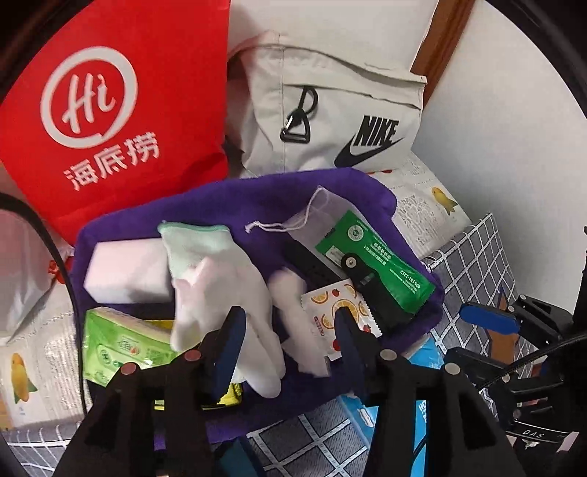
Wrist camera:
Operator: Please report the distance between the lens and pixel [99, 221]. Answer in mm. Number only.
Robot: 165
Operator: Is it the case that pixel [301, 304] is closer to the camera than pixel [447, 171]? Yes or no?
Robot: Yes
Operator: How far back from the lens is pixel [161, 326]? Answer in mm. Number only.
Robot: 139
Operator: Given pixel [225, 299] and pixel [305, 164], return the one closer to the camera.
Robot: pixel [225, 299]
Operator: What's the distance between pixel [225, 299] and pixel [301, 304]? Answer in mm. Number only.
Robot: 79
Operator: Compute the depth of pixel [303, 311] in camera coordinates. Answer in mm. Number only.
Robot: 188
Operator: Find the distance between pixel [161, 326] and pixel [303, 311]. Answer in mm. Number only.
Robot: 116
